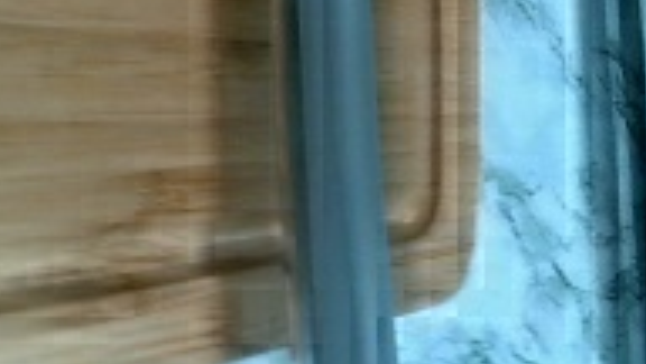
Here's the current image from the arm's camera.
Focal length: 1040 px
1. Looking at this photo, is point 597,230 or point 388,42 farther from where the picture was taken?
point 597,230
2. Need depth of point 593,82 from the camera. Give it in centimeters.
32.6
3. Point 200,183 — depth? Give it in centimeters.
17.0
4. Work out how far point 109,45 is from the camera's viewpoint. Give it in centimeters.
15.6
